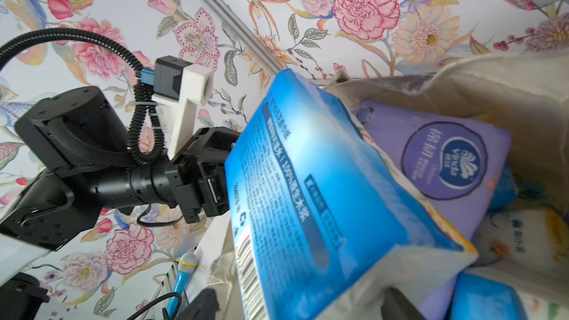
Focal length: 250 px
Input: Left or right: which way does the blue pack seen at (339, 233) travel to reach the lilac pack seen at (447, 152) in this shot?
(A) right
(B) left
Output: A
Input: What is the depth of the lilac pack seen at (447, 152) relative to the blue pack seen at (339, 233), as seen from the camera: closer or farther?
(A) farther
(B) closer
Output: A
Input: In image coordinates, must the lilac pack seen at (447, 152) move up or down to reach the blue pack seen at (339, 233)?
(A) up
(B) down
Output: B
